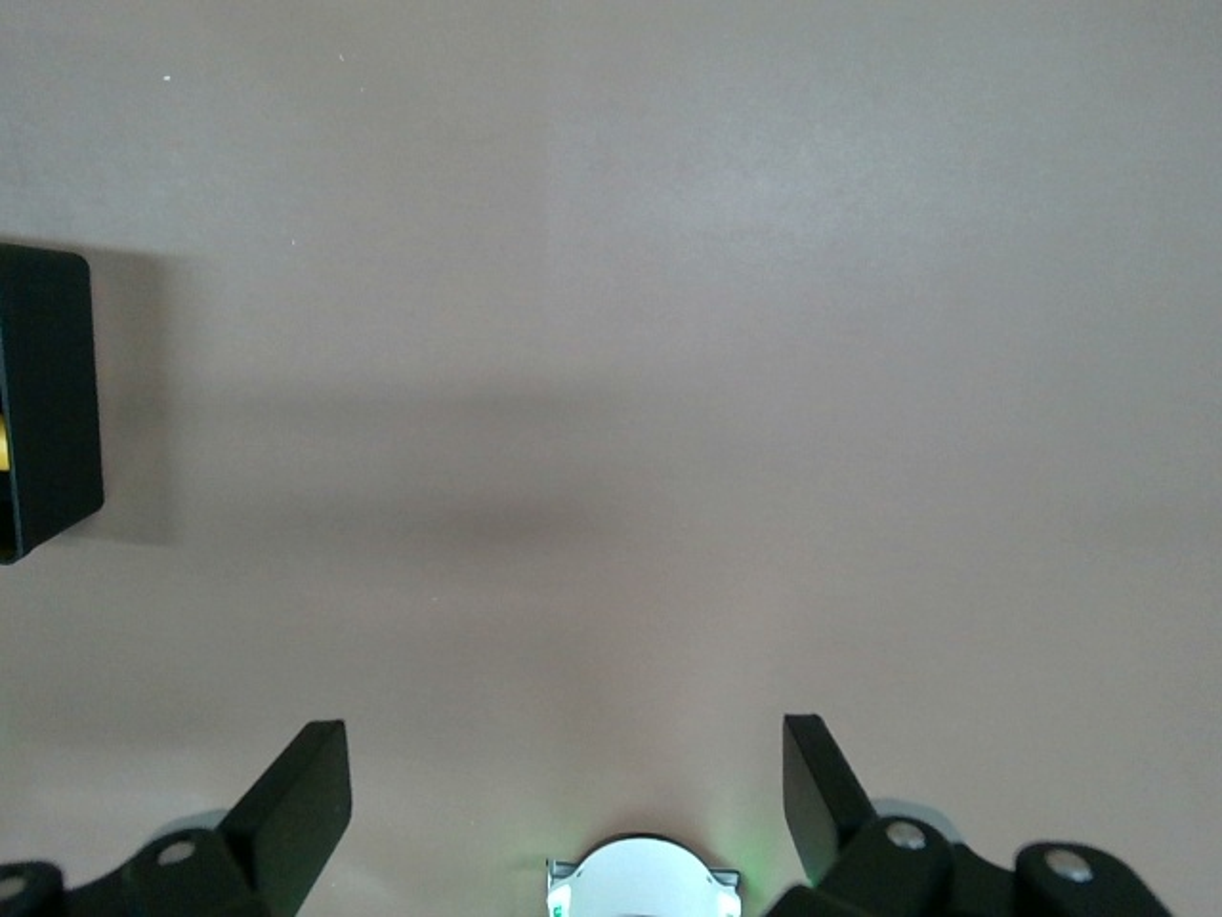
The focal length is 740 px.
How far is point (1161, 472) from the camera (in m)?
0.60
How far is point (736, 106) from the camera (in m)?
0.55
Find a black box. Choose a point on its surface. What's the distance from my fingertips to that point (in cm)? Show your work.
Where the fingertips would meet: at (567, 730), depth ≈ 16.4 cm
Black box: at (48, 402), depth ≈ 55.5 cm
Ahead = object depth − fingertip depth = 55.5 − 16.4 = 39.1 cm
Right of the fingertips ≈ -42.0 cm
Down from the fingertips ≈ -10.5 cm
Distance = √(ahead² + right² + down²) = √(39.1² + (-42.0)² + (-10.5)²) = 58.3 cm
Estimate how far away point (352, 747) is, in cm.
70.6
